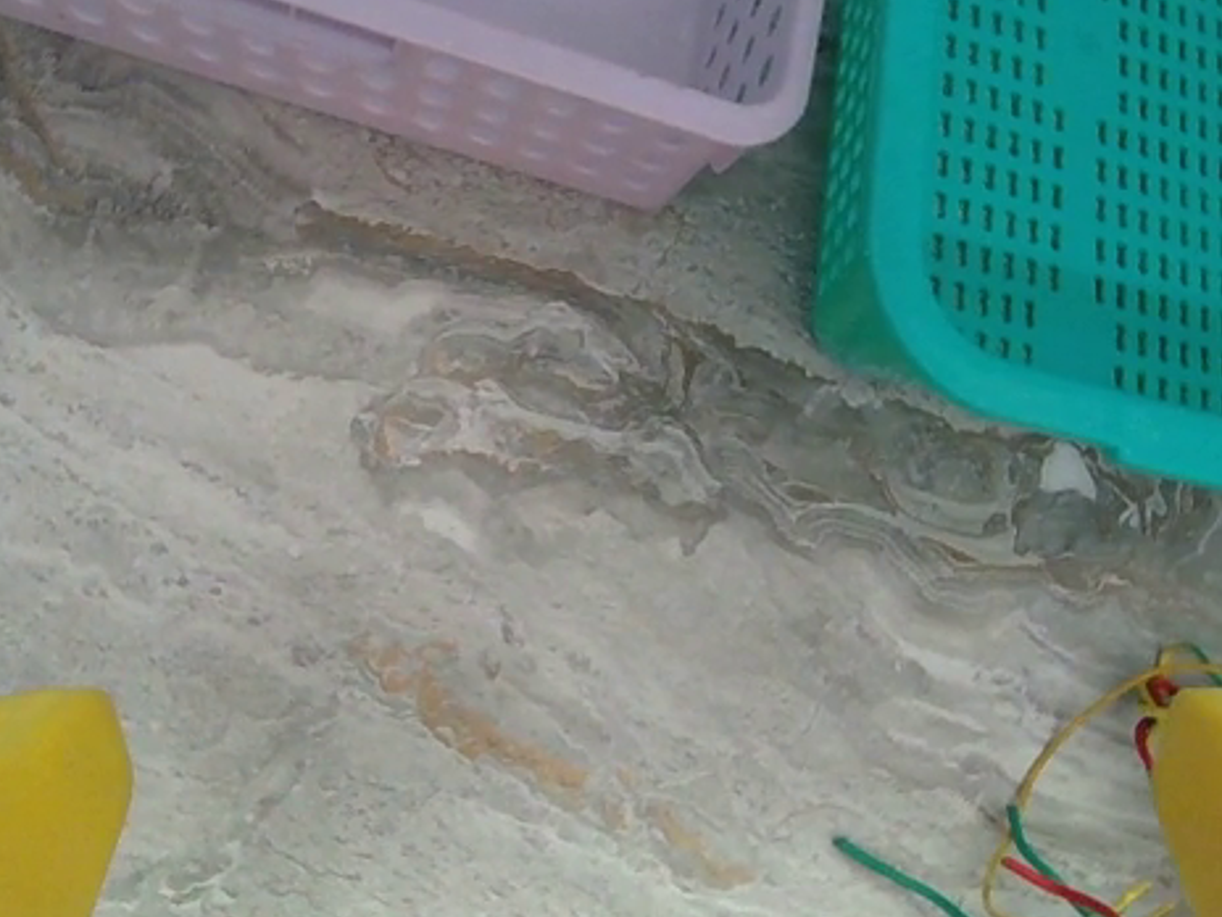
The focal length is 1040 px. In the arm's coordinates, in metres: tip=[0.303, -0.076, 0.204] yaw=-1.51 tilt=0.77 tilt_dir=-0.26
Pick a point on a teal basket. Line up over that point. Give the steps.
Teal basket: at (1033, 254)
Where the gripper would land: (429, 687)
Offset right in the picture ~ 0.195 m
Offset up in the picture ~ 0.137 m
Picture right, in the arm's axes = (cos(yaw), sin(yaw)) = (cos(-1.51), sin(-1.51)) = (0.061, -0.998)
Picture up, in the arm's axes = (-sin(yaw), cos(yaw)) = (0.998, 0.061)
Move = offset right * picture right + offset up * picture up = 0.195 * (0.061, -0.998) + 0.137 * (0.998, 0.061) = (0.149, -0.186) m
Target = tip + move = (0.303, -0.076) + (0.149, -0.186) = (0.452, -0.262) m
Length of the move = sqrt(0.149**2 + (-0.186)**2) = 0.238 m
Lined up to begin with (within 0.02 m)? 0.238 >= 0.02, so no
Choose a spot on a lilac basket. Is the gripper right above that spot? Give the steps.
Lilac basket: at (427, 96)
Where the gripper would land: (429, 687)
Offset right in the picture ~ -0.011 m
Offset up in the picture ~ 0.144 m
Picture right, in the arm's axes = (cos(yaw), sin(yaw)) = (cos(-1.51), sin(-1.51)) = (0.061, -0.998)
Picture up, in the arm's axes = (-sin(yaw), cos(yaw)) = (0.998, 0.061)
Move = offset right * picture right + offset up * picture up = -0.011 * (0.061, -0.998) + 0.144 * (0.998, 0.061) = (0.143, 0.020) m
Target = tip + move = (0.303, -0.076) + (0.143, 0.020) = (0.446, -0.056) m
Length of the move = sqrt(0.143**2 + 0.020**2) = 0.144 m
Lined up (within 0.02 m)? 0.144 >= 0.02, so no
